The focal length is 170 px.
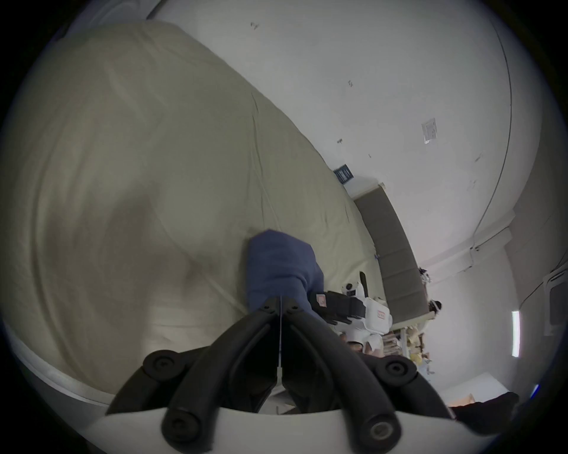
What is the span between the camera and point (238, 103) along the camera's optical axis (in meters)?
0.404

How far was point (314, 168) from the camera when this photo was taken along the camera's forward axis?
0.749m

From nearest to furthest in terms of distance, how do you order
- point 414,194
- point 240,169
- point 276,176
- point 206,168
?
point 206,168 → point 240,169 → point 276,176 → point 414,194

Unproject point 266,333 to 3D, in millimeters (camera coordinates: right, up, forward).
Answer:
(-10, -56, 78)

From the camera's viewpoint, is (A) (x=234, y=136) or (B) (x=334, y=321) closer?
(B) (x=334, y=321)

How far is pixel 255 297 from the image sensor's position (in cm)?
17.5

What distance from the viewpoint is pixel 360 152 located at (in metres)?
1.150

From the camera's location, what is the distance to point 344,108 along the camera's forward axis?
87.1 cm

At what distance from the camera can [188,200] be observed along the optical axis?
0.184 m

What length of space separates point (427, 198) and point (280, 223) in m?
2.187

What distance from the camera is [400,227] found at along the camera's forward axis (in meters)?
1.067

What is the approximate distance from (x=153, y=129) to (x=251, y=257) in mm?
232

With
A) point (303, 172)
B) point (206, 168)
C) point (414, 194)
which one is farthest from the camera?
point (414, 194)

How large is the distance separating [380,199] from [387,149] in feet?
1.415

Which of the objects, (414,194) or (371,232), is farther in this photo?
(414,194)

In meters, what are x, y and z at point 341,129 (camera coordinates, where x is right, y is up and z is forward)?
(0.396, 0.684, 1.002)

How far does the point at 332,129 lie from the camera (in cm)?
99.8

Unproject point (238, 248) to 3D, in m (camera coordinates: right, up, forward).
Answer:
(-0.062, -0.028, 0.222)

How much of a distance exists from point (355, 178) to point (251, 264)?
1431 mm

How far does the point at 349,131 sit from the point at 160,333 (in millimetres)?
1327

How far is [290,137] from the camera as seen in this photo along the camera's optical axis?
657 mm

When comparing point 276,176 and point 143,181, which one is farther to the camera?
point 276,176

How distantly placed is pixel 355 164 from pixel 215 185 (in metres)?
1.310
